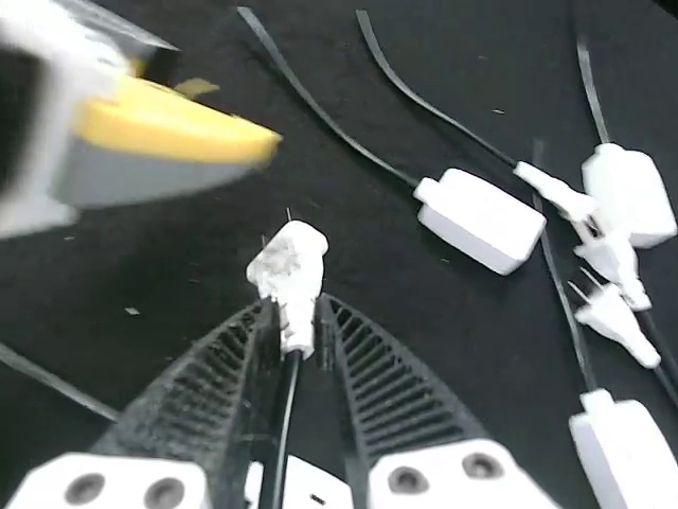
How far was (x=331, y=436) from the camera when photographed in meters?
0.189

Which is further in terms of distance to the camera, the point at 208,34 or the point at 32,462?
the point at 208,34

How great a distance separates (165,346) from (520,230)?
0.517 feet

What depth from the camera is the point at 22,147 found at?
0.085m

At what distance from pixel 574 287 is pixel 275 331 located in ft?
0.539

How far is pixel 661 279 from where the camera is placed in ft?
0.795

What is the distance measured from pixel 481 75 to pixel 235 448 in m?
0.245

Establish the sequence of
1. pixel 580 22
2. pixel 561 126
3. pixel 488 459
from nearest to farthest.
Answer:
1. pixel 488 459
2. pixel 561 126
3. pixel 580 22

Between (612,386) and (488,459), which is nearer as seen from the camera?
(488,459)

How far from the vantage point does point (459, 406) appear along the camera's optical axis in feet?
0.294

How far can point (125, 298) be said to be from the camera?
0.636 feet

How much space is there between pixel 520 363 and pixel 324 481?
99 millimetres

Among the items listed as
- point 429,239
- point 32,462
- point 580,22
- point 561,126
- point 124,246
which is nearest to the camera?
point 32,462

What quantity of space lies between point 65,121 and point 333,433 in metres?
0.148

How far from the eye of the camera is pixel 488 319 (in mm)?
219

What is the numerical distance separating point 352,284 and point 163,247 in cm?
8.2

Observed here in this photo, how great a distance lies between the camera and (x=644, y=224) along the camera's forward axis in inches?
9.04

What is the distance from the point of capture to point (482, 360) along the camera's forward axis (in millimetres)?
211

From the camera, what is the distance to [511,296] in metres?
0.225

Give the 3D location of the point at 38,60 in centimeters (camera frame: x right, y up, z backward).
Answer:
(-4.9, 3.1, -8.1)

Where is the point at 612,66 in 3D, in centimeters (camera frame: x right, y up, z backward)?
(16.7, 10.9, -28.9)

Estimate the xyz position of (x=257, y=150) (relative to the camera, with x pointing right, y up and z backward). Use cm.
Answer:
(-2.2, 2.8, -13.8)

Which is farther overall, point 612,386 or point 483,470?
point 612,386
